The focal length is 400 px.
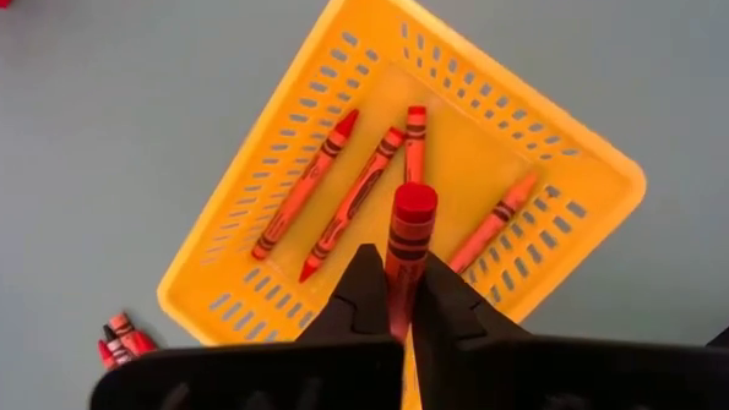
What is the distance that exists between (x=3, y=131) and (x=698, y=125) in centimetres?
37.0

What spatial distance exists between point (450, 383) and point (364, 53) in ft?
0.42

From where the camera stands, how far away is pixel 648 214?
164 mm

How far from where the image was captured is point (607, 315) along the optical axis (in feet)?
0.57

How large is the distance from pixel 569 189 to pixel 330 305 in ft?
0.37

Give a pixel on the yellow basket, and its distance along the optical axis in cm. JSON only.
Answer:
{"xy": [272, 241], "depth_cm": 20.0}

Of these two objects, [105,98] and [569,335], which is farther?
[105,98]

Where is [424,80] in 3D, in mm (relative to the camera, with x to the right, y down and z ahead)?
(26, -54, 172)

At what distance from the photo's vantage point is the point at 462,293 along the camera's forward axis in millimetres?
79

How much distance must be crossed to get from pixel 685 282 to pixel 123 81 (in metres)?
0.29

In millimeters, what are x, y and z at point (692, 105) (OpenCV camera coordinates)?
(125, -38, 151)

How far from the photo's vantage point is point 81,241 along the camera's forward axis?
9.77 inches

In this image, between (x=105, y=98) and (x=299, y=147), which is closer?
(x=299, y=147)

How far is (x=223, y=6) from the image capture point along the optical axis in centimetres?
19.5

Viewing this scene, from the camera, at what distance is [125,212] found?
0.23m

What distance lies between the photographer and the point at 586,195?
13.5cm

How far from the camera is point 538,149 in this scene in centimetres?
15.8
